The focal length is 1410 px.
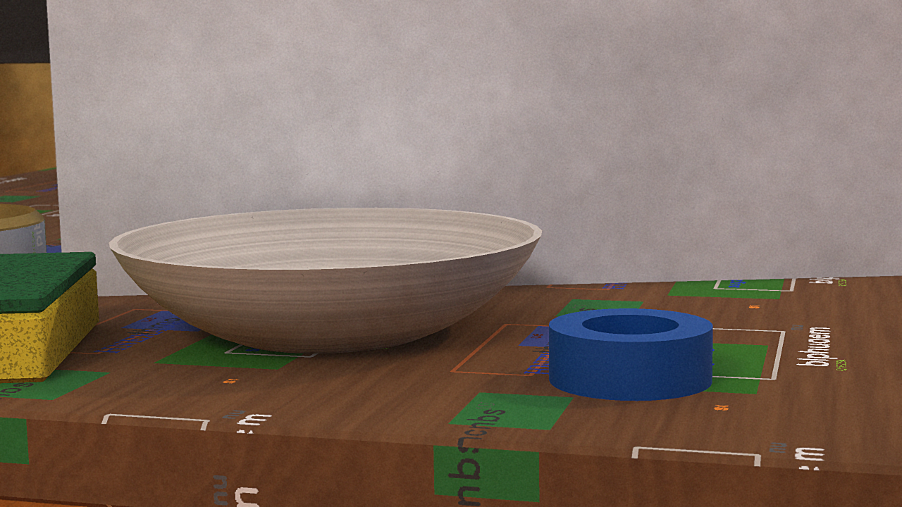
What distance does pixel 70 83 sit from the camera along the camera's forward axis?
62.5 centimetres

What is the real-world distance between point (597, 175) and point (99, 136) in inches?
8.85

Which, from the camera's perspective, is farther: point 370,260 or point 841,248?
point 841,248

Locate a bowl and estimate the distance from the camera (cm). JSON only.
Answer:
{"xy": [326, 293], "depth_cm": 47.4}

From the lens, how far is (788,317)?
0.568m

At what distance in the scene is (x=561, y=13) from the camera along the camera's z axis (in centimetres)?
63.2

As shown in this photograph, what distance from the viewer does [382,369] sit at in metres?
0.492

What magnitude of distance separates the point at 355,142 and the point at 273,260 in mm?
68

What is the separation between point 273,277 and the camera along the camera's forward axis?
0.470m

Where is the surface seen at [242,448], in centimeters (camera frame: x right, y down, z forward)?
(-6.3, 5.9, 42.4)

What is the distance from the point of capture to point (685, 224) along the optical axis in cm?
65.0

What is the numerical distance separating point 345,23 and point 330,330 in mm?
187

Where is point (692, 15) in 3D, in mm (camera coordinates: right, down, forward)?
(109, -107, 635)

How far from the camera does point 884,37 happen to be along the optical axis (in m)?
0.642

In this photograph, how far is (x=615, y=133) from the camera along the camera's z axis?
0.641m

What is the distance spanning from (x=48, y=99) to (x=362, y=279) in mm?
2787
